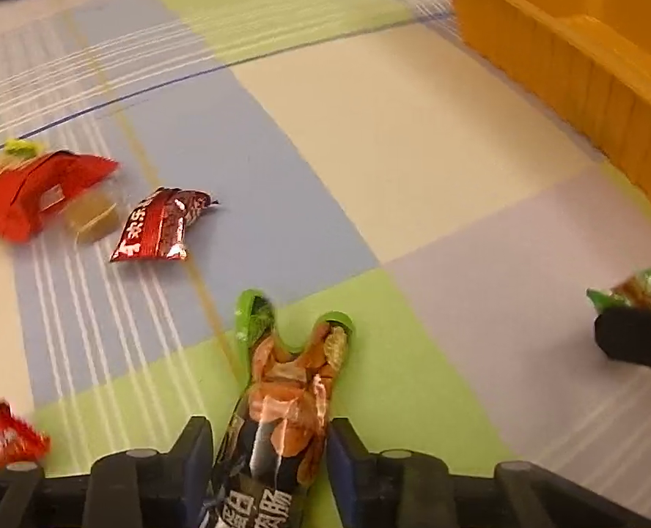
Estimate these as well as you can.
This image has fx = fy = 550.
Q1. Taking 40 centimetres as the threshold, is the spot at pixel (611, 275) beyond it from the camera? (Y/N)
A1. N

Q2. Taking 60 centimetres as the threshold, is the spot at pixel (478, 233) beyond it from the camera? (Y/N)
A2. N

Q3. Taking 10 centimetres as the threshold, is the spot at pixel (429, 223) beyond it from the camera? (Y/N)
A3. Y

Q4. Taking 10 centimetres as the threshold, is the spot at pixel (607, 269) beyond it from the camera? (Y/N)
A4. Y

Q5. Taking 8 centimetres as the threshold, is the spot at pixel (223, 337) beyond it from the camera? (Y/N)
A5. Y

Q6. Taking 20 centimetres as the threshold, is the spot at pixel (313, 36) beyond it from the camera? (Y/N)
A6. Y

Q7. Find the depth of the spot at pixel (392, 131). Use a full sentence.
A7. The range from the camera to the spot at pixel (392, 131) is 28.0 centimetres.

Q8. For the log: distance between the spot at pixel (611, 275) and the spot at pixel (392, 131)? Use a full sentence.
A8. The segment joining the spot at pixel (611, 275) and the spot at pixel (392, 131) has a length of 13.1 centimetres.

